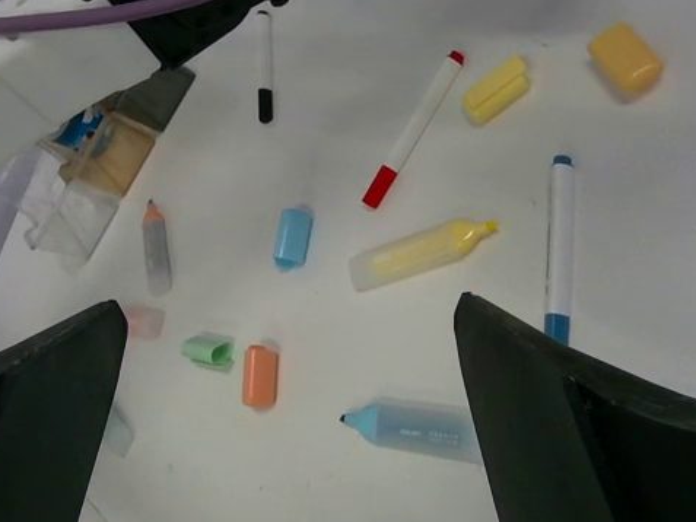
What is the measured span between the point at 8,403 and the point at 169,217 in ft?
1.557

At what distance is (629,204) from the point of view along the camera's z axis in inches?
12.44

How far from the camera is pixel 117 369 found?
142mm

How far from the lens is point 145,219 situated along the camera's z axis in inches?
21.63

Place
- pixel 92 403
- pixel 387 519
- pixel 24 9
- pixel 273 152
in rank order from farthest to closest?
pixel 273 152
pixel 387 519
pixel 24 9
pixel 92 403

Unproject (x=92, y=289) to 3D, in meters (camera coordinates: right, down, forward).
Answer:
(-0.270, 0.030, 0.593)

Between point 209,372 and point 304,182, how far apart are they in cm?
17.1

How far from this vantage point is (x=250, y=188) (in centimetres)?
49.0

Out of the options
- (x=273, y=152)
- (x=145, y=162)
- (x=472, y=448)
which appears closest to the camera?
(x=472, y=448)

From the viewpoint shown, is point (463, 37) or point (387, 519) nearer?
point (387, 519)

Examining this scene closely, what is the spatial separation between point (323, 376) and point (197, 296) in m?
0.155

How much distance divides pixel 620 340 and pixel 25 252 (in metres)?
0.679

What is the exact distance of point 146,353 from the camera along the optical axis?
0.514 metres

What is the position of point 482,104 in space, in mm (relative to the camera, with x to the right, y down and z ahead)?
(84, -99, 366)

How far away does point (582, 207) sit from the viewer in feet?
1.080

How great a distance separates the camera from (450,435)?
33.3cm

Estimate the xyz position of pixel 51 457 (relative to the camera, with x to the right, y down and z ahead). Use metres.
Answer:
(-0.055, 0.037, 0.105)

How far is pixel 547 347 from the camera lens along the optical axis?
10.6 centimetres

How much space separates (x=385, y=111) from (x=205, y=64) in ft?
0.816

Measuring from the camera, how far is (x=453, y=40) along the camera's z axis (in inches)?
16.05

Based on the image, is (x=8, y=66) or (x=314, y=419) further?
(x=314, y=419)

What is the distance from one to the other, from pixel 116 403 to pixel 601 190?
440 millimetres
